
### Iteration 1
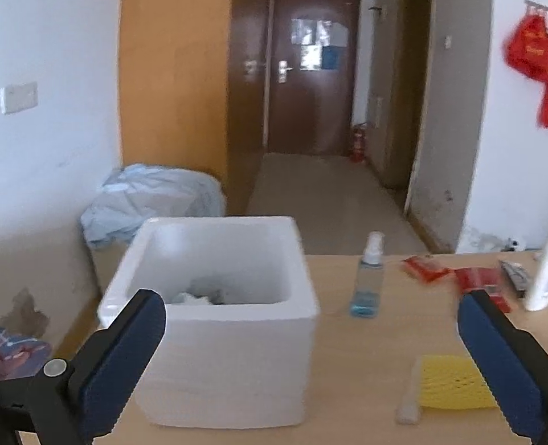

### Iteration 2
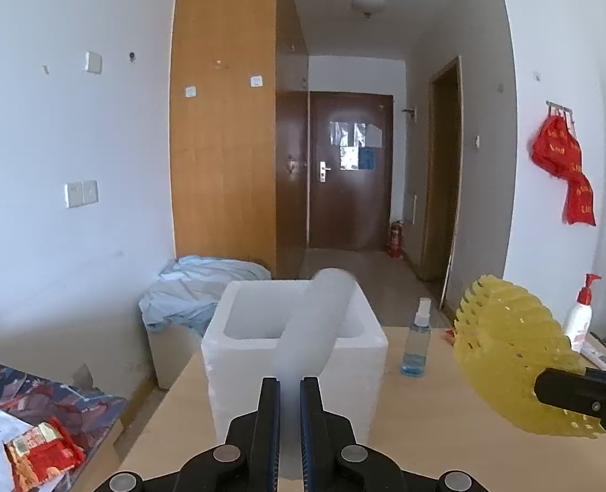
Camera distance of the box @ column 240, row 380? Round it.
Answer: 0.3 meters.
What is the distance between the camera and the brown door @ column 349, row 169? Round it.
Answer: 4.1 meters.
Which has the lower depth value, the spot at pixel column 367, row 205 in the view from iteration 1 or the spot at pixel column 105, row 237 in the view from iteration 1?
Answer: The spot at pixel column 105, row 237 in the view from iteration 1.
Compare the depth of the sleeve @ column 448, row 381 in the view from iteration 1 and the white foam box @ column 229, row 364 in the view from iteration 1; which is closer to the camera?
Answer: The white foam box.
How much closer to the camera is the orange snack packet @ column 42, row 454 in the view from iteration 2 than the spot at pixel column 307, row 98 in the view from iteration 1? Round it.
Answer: 3.6 meters.
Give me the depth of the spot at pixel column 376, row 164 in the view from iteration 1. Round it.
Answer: 3.5 meters.
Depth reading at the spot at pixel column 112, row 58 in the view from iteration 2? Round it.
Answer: 1.1 meters.
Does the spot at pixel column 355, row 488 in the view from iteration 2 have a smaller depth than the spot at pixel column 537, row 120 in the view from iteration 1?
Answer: Yes.
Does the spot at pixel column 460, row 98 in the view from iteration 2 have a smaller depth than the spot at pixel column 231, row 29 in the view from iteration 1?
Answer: No.
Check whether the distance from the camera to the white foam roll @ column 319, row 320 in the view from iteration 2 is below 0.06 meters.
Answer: No.
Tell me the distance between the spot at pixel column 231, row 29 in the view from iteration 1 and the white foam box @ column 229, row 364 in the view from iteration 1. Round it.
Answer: 1.6 meters.
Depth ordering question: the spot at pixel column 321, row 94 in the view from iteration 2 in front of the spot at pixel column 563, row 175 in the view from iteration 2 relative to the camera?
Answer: No.
